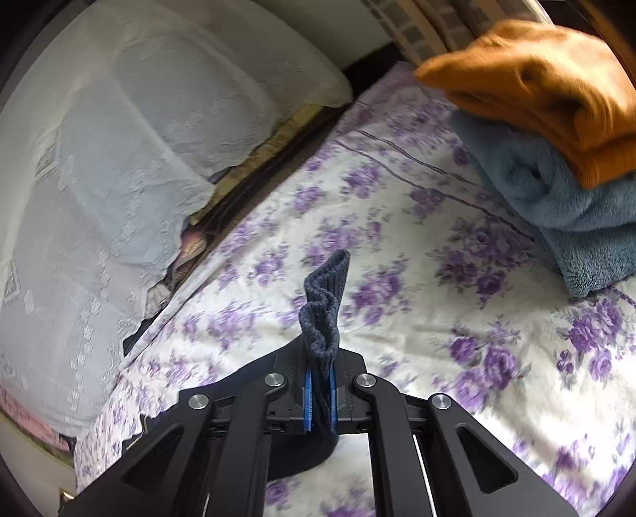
The depth of the surface at (x=184, y=364) is 30.7 cm.
The surface at (x=150, y=302) is more remote from the camera than the surface at (x=441, y=347) by 41.3 cm.
The surface at (x=379, y=230) is at a depth of 22.7 cm.
The depth of the surface at (x=196, y=327) is 30.9 cm.
The surface at (x=190, y=222) is at a depth of 50.2 cm.
The picture puts the surface at (x=394, y=273) at a depth of 18.1 cm.
Between the surface at (x=379, y=230) and the surface at (x=190, y=222), the distance is 45.5 cm.
Measured point to point, the surface at (x=150, y=302) and the surface at (x=441, y=347) are 66.4 cm apart.
